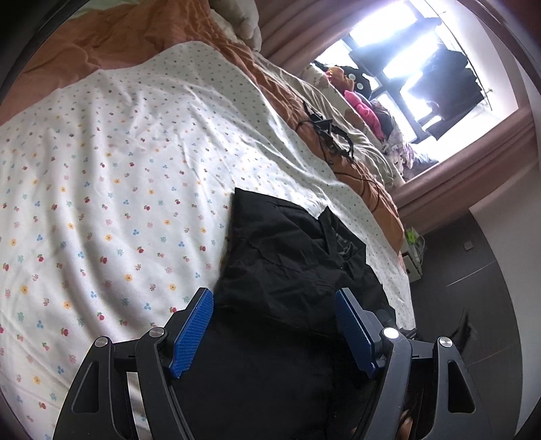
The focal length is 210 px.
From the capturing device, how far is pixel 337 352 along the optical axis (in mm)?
289

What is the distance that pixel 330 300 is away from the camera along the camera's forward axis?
1.003 feet

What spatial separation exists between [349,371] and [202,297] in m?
0.296

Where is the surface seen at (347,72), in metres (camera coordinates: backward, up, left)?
(-1.324, 1.422, -0.665)

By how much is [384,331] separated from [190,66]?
0.576 m

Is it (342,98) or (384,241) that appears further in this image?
(342,98)

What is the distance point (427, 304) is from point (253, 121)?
1.730m

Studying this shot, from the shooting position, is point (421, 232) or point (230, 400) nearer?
point (230, 400)

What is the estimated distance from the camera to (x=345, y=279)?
0.389m

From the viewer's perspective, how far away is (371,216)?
25.86 inches

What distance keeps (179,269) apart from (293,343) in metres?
0.168

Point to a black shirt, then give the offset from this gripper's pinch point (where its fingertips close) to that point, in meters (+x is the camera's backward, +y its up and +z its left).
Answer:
(290, 270), offset (-0.159, -0.016, -0.026)

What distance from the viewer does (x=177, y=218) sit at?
0.752 ft

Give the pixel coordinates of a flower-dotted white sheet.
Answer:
(118, 169)

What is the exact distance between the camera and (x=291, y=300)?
0.849 feet

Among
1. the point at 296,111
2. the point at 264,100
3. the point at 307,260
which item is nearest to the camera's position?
the point at 307,260

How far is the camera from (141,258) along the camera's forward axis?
0.177m

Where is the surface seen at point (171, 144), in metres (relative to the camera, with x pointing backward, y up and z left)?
(-0.271, 0.140, 0.154)

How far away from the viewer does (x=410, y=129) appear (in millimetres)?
1749
